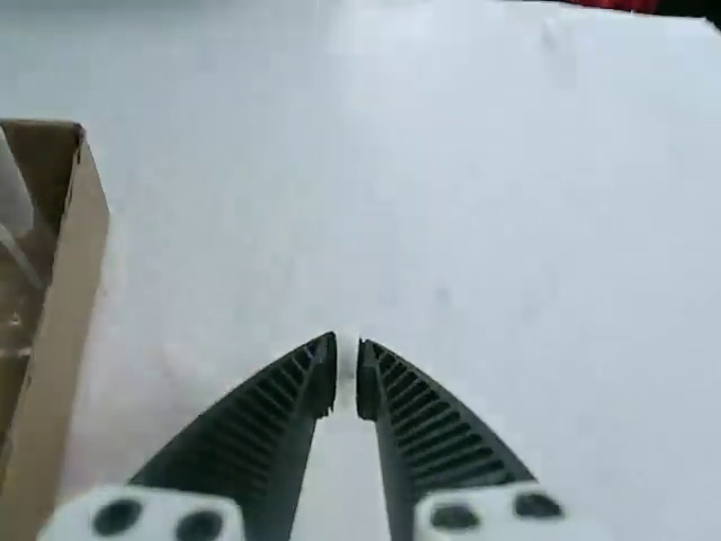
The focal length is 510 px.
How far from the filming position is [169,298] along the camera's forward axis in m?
0.216

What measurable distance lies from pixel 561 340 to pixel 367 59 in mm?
236

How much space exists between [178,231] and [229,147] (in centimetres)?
6.6

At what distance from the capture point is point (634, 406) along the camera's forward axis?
22.3cm

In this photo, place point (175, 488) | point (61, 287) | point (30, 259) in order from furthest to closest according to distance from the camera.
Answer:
point (30, 259) > point (61, 287) > point (175, 488)

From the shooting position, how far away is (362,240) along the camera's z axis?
0.254m

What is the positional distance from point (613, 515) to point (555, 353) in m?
0.068

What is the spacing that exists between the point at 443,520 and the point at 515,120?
0.313 meters

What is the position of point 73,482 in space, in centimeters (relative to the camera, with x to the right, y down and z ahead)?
(-9.9, 7.1, 16.9)

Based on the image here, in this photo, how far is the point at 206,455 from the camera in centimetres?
8.9

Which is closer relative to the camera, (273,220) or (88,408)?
(88,408)

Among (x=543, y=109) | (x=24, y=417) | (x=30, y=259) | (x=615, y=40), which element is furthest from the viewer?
(x=615, y=40)

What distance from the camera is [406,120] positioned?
1.058ft

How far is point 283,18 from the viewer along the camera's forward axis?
1.223ft

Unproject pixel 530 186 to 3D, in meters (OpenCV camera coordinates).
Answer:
(0.095, -0.050, 0.302)

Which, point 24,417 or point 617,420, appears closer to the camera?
point 24,417

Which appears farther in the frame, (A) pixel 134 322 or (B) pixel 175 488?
(A) pixel 134 322

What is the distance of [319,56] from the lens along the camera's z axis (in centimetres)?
35.0

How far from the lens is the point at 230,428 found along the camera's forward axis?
9.7cm

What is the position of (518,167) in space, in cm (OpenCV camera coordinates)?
(9.0, -6.3, 31.2)

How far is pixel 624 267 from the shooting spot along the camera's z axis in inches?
10.81

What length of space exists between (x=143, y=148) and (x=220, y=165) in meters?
0.040

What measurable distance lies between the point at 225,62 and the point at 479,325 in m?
0.233
